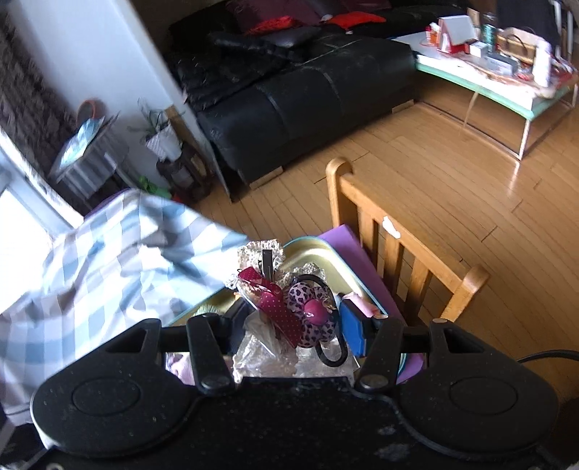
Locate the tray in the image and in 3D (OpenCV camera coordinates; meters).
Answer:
(318, 253), at (0.028, 0.019, 0.332)

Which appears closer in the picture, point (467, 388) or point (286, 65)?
point (467, 388)

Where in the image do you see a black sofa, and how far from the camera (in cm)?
(308,90), 87.3 cm

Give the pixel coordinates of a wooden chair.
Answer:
[398, 246]

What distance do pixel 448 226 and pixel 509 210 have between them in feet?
0.797

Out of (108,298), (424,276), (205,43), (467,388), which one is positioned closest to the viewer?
(467,388)

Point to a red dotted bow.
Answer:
(279,307)

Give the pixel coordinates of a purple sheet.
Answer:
(344, 239)

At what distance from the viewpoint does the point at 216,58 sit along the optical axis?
0.927 metres

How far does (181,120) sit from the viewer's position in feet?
3.371

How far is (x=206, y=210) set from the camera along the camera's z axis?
112.2cm

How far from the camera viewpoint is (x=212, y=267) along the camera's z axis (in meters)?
0.414

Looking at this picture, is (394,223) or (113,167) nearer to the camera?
(394,223)

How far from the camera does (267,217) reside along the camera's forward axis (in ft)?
3.207

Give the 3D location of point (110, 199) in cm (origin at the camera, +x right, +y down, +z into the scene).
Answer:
(-58.7, -12.2, 70.1)

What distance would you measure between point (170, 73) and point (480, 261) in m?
1.301

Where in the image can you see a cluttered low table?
(507, 83)

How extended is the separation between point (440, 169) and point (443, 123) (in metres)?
0.334

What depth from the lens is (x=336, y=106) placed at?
0.948 meters

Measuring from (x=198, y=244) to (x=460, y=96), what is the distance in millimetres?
1426

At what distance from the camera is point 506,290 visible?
546mm

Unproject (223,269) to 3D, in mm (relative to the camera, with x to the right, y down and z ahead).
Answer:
(-113, 48, 403)

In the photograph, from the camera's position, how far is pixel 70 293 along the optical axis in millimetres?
470
